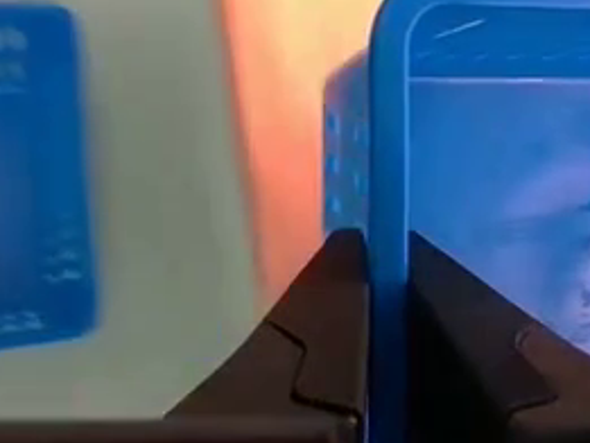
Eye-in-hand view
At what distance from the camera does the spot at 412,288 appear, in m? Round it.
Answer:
Around 0.09 meters
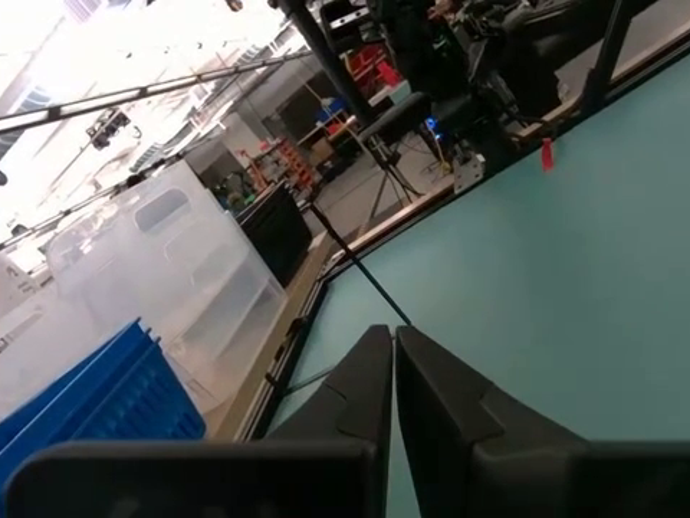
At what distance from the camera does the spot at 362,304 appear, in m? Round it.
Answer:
Around 0.55 meters
